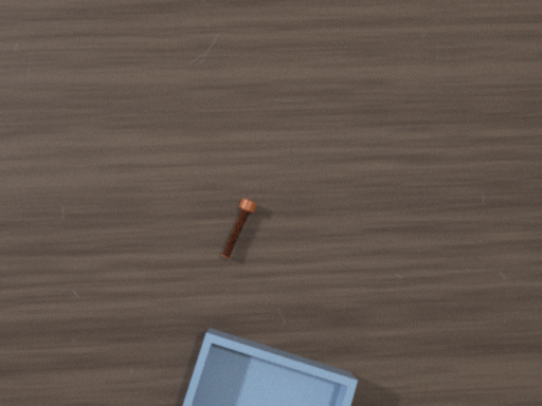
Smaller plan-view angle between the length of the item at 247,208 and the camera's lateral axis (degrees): 67°
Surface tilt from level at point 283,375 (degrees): 0°
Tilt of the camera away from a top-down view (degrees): 7°
